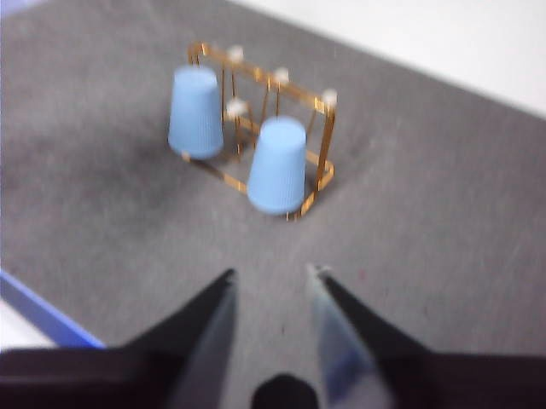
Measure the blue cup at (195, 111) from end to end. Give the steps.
Actual size ≈ 12.5 cm
Endpoints: (195, 66), (195, 158)
Size in the image = 158 - 66 = 92 px
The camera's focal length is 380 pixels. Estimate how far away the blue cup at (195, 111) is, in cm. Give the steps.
Distance = focal length * actual size / size in the image = 380 * 12.5 / 92 = 51.6 cm
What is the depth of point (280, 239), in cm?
54.3
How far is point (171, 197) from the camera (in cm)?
57.1
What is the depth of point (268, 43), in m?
0.831
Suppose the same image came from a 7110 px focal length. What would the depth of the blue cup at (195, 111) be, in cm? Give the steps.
Distance = focal length * actual size / size in the image = 7110 * 12.5 / 92 = 966.0 cm
